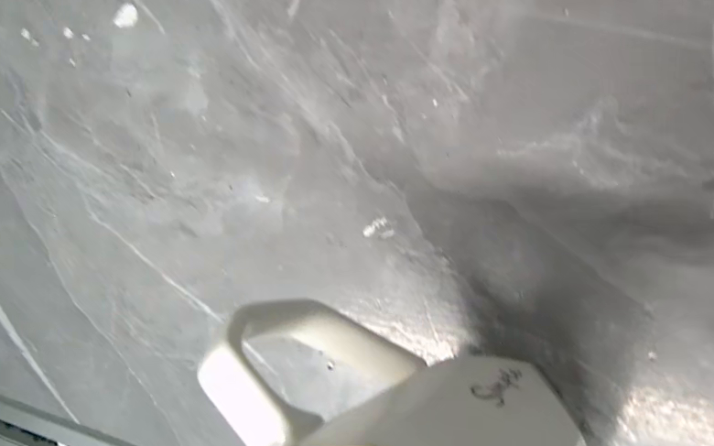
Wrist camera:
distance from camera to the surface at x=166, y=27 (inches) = 11.7
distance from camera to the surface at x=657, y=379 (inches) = 7.8
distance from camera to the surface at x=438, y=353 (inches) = 9.5
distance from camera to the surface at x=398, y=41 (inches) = 9.4
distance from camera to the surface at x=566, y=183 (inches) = 8.3
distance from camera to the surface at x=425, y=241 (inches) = 9.5
